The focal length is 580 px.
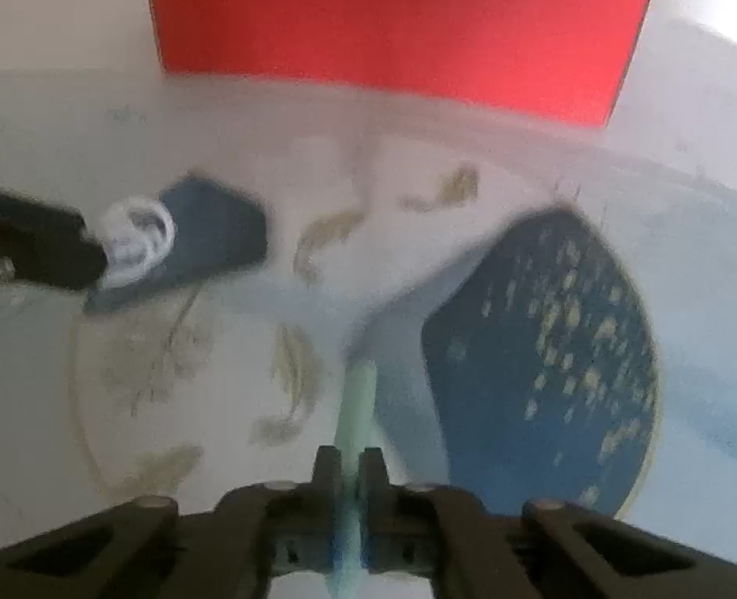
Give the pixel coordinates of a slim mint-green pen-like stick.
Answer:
(355, 405)

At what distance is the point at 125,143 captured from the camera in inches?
11.85

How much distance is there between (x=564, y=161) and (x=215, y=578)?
299mm

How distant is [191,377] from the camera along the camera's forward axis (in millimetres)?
215

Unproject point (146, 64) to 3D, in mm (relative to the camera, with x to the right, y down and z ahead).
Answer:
(-148, -160, 354)

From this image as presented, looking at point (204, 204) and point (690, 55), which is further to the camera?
point (690, 55)

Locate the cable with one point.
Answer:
(139, 232)

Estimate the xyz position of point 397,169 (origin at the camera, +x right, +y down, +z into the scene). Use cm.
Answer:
(1.5, -6.6, 29.5)

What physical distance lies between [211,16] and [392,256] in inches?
7.30

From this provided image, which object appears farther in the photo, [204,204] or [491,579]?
[204,204]

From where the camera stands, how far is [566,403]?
21.8 cm

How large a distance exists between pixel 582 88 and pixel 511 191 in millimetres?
90

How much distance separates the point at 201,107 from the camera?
0.322 meters

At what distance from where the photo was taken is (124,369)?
21.5 cm

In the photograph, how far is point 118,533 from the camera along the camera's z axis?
7.4cm

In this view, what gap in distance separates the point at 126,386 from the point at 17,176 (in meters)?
0.163

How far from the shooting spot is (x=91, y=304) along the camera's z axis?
0.762 feet

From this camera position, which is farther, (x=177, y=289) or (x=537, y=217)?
(x=537, y=217)

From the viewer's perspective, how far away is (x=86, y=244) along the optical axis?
6.39 inches
